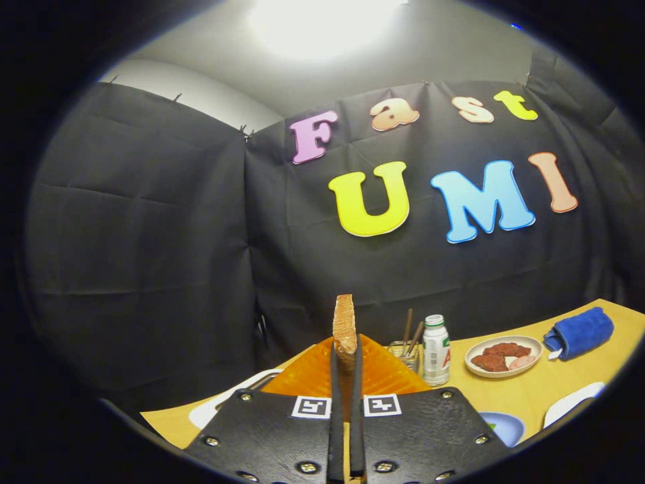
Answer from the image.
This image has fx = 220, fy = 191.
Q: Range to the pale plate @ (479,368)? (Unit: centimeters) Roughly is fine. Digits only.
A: 32
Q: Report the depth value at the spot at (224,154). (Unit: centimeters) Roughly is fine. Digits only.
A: 104
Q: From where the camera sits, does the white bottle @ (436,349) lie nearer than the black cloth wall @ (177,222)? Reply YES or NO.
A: YES
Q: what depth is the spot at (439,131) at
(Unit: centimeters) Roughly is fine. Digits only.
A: 73
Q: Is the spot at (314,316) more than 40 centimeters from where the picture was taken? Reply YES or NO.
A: YES
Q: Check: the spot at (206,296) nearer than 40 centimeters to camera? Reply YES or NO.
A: NO
